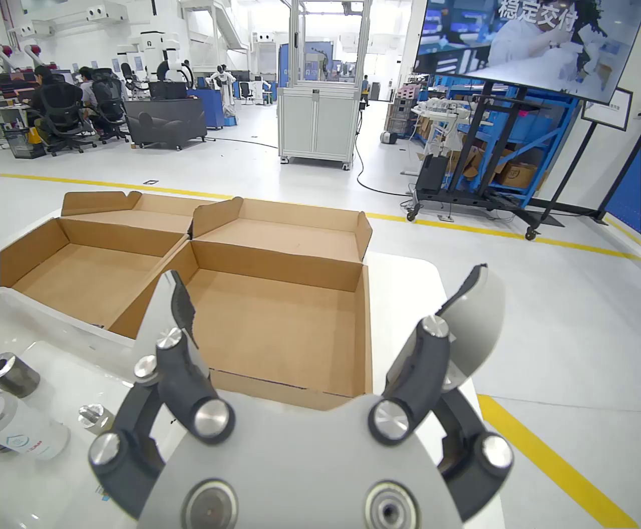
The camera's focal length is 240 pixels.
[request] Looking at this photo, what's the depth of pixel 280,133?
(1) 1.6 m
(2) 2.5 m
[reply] 2
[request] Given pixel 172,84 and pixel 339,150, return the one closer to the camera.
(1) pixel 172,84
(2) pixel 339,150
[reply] 2
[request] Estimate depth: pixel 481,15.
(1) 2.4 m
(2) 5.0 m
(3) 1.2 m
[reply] 3
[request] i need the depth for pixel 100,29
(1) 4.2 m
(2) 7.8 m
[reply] 1
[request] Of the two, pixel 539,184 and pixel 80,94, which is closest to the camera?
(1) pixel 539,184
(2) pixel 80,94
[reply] 1
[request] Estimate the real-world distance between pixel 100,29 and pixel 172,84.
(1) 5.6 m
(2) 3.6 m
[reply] 2
